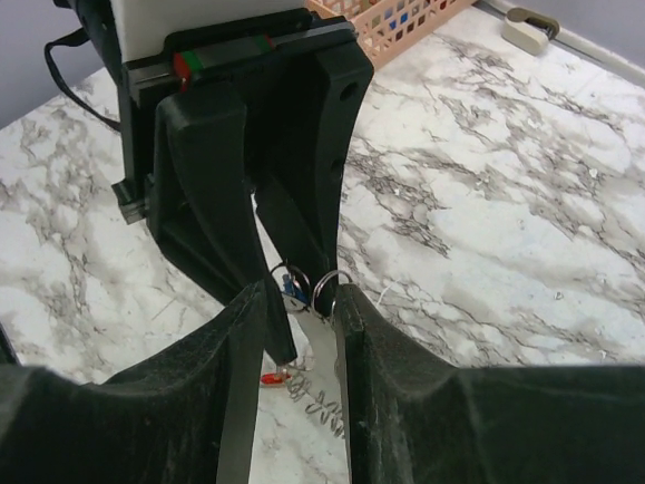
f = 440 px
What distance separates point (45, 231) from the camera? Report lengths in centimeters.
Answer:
49.9 centimeters
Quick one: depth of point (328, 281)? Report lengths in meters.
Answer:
0.186 meters
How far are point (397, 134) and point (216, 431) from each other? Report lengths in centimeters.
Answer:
47.3 centimeters
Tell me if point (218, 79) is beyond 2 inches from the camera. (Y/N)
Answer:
Y
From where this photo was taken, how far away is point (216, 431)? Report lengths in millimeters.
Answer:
76 millimeters
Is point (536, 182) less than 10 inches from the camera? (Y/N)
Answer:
N
